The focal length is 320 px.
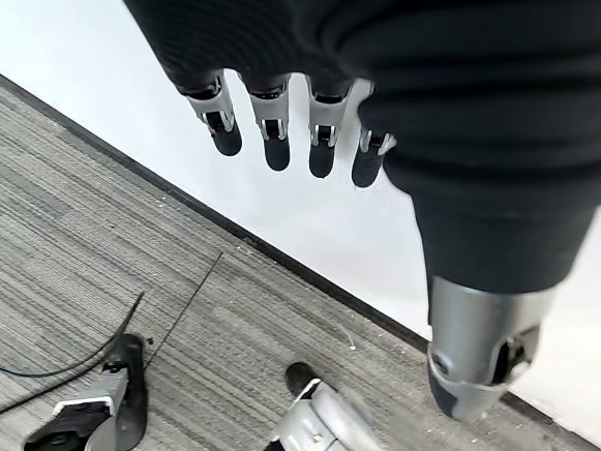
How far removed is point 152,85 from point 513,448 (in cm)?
83.4

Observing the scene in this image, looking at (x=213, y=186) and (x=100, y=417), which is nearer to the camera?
(x=100, y=417)

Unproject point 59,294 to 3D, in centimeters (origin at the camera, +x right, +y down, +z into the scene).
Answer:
(-43.9, 12.6, 57.8)

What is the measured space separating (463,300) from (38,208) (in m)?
0.751

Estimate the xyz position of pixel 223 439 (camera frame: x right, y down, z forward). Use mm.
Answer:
(-131, 367, 527)

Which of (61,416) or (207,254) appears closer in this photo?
(61,416)

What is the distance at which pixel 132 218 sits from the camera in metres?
0.615

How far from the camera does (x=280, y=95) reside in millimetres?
154

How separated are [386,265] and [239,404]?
355 mm

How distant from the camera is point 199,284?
590mm

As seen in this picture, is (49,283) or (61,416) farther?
(49,283)

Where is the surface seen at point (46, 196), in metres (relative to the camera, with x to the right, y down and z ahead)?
(-0.478, -0.054, 0.612)

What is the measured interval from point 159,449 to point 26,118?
0.665m

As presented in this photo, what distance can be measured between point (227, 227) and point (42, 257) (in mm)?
339

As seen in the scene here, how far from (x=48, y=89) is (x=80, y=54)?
0.231m

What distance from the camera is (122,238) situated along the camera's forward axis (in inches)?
23.82

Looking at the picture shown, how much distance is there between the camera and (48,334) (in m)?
0.558

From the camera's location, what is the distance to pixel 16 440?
51.6 centimetres

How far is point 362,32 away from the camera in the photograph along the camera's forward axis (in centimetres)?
5.5

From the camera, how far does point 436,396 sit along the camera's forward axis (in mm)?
110

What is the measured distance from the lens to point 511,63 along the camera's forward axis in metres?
0.047
